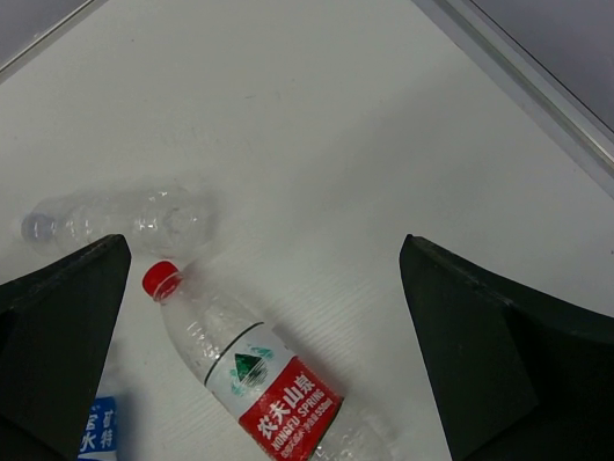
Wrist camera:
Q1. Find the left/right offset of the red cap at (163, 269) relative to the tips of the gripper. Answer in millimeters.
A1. Estimate: 83 mm left.

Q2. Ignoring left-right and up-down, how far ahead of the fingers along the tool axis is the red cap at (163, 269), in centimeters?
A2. 11.5 cm from the fingertips.

